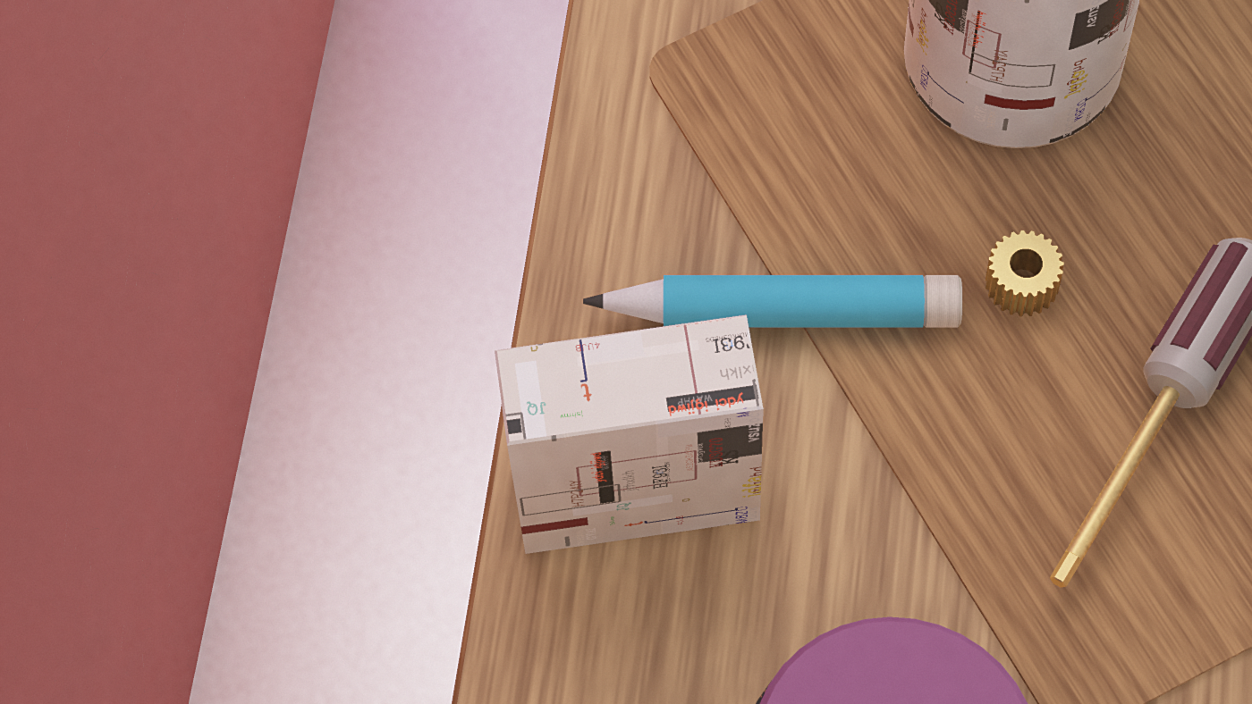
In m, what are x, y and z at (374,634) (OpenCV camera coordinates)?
(-0.137, 0.154, 1.561)

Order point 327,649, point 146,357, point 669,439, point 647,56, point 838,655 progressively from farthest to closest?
1. point 327,649
2. point 146,357
3. point 647,56
4. point 669,439
5. point 838,655

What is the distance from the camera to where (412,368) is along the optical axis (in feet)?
5.347

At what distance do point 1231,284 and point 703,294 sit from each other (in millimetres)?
168

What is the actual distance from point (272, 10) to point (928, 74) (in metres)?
0.695

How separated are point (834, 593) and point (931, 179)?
0.496ft

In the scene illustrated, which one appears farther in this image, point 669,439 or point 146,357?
point 146,357

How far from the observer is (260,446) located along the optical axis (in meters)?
1.612

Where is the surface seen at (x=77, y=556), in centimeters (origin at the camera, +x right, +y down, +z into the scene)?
(-24.7, 9.2, 129.3)

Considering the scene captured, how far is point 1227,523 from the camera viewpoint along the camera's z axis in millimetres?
902

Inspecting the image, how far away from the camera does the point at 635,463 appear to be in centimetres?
85.5

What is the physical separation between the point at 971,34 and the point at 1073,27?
0.108 feet

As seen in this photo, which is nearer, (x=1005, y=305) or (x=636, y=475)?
(x=636, y=475)

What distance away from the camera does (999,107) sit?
0.936 m

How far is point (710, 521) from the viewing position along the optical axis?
904 millimetres

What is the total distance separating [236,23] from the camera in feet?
4.889

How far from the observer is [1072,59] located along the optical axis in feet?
2.989
